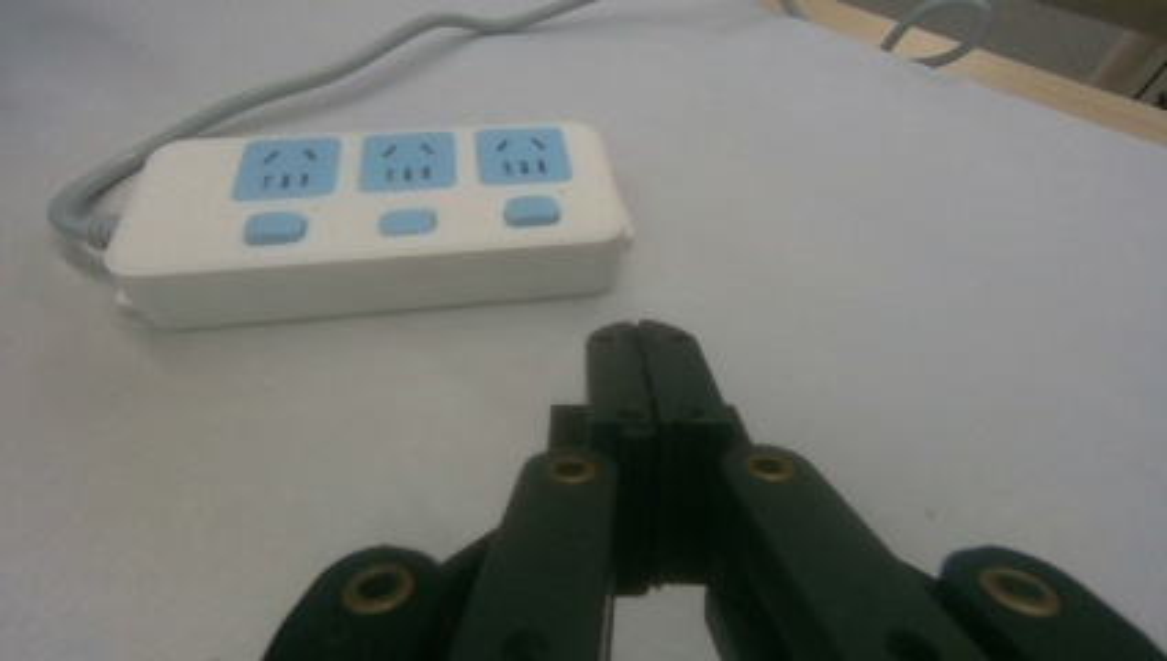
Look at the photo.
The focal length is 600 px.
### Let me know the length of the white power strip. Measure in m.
0.164 m

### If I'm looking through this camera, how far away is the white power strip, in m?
0.192 m

